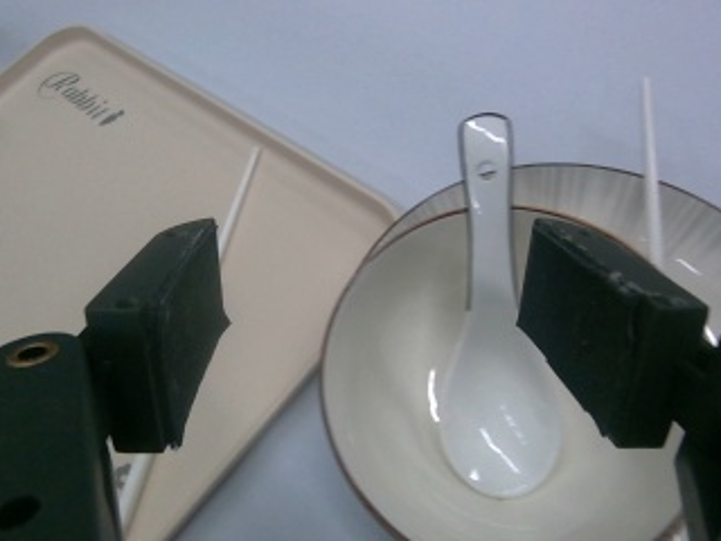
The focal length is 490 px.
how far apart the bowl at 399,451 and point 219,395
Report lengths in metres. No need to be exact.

approx. 0.10 meters

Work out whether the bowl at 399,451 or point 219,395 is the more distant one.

point 219,395

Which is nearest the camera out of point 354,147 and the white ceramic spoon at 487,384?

the white ceramic spoon at 487,384

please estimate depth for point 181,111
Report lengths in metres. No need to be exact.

approx. 0.34 meters

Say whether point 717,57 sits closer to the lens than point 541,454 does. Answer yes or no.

no

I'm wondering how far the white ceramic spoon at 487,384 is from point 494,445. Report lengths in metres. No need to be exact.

approx. 0.02 meters

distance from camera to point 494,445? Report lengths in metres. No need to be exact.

approx. 0.18 meters

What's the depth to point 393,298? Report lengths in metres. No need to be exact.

approx. 0.18 meters

